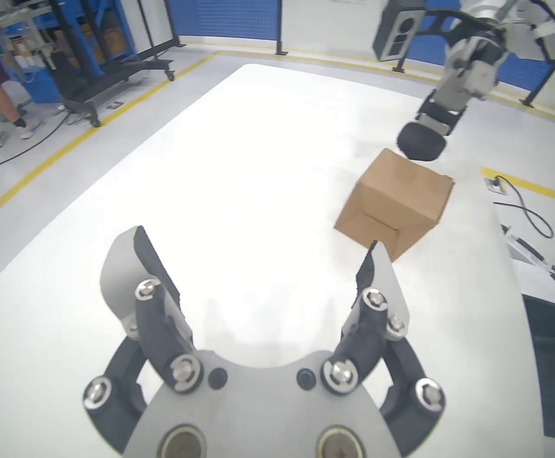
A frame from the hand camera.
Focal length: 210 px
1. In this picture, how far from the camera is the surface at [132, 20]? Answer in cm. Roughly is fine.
210
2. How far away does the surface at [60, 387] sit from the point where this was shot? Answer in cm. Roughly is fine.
16
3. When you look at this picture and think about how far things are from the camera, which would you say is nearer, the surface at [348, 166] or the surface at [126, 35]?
surface at [348, 166]
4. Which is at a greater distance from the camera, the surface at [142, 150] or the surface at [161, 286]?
surface at [142, 150]
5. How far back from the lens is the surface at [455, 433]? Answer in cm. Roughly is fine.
15
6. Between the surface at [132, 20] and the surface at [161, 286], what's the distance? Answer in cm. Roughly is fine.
346
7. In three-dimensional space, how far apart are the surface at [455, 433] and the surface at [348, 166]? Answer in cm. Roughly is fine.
34
